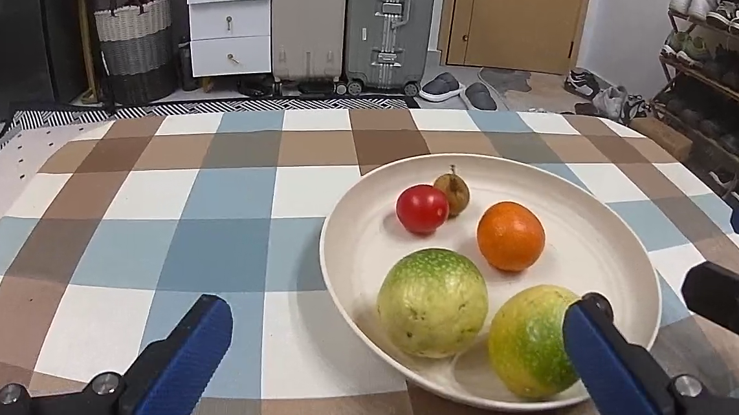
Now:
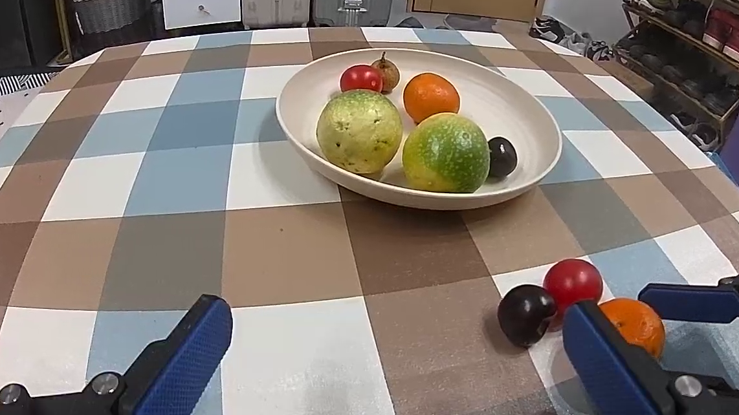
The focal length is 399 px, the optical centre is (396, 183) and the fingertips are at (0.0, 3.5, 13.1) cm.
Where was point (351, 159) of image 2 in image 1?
[425, 351]
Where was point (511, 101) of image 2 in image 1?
[599, 227]
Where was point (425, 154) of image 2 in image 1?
[525, 355]
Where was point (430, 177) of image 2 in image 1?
[529, 383]
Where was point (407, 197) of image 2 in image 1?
[497, 407]
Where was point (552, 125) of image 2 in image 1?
[645, 260]
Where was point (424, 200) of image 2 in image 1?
[518, 408]
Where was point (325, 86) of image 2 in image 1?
[376, 209]
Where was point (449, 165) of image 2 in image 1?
[555, 370]
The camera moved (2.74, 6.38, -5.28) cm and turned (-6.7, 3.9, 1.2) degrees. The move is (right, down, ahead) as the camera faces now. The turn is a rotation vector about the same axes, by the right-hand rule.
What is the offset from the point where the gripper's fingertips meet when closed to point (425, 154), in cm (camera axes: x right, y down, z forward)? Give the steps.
In image 1: (525, 355)
Lens distortion: too large to triangulate
Depth ≈ 20.0 cm
Right of the camera = (x - centre x) · depth / focal length = (425 - 396) · 20.0 / 399 = 1.5 cm
Down from the camera = (y - centre y) · depth / focal length = (154 - 183) · 20.0 / 399 = -1.5 cm
Offset = (right, down, depth) - fingertips = (1.5, -1.5, 20.0) - (0.0, 3.5, 13.1) = (1.5, -5.0, 6.9) cm
Between the fingers? no
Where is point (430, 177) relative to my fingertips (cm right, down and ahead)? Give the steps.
In image 1: (529, 383)
Lens distortion: too large to triangulate
Depth ≈ 19.9 cm
Right of the camera = (x - centre x) · depth / focal length = (430 - 396) · 19.9 / 399 = 1.7 cm
Down from the camera = (y - centre y) · depth / focal length = (177 - 183) · 19.9 / 399 = -0.3 cm
Offset = (right, down, depth) - fingertips = (1.7, -0.3, 19.9) - (0.0, 3.5, 13.1) = (1.7, -3.8, 6.8) cm
Between the fingers? no
